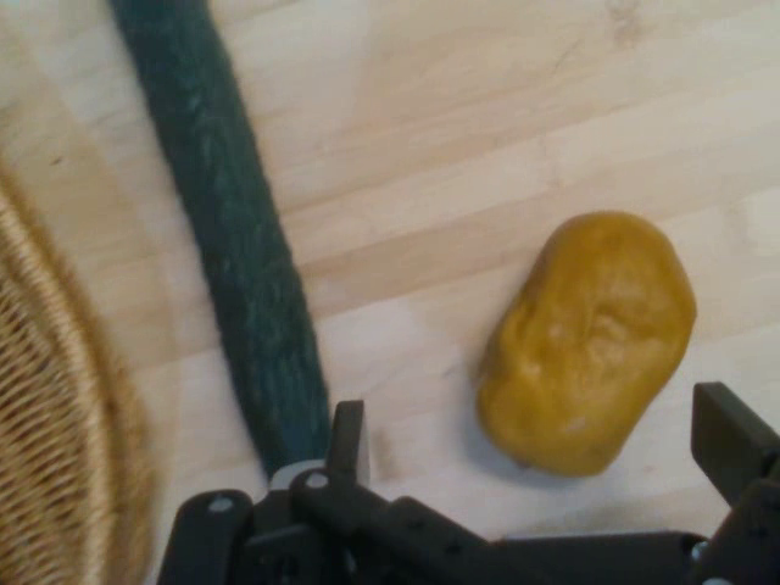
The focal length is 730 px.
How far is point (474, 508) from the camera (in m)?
0.275
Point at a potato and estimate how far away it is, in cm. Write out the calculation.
Pixel: (591, 338)
Opposite edges: (520, 461), (656, 229)
Size in the image = √((656 − 520)² + (461 − 229)²) = 269 px
Actual size ≈ 9.2 cm
Distance = focal length × actual size / size in the image = 730 × 9.2 / 269 = 25.0 cm
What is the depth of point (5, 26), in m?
0.341
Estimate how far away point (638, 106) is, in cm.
28.7
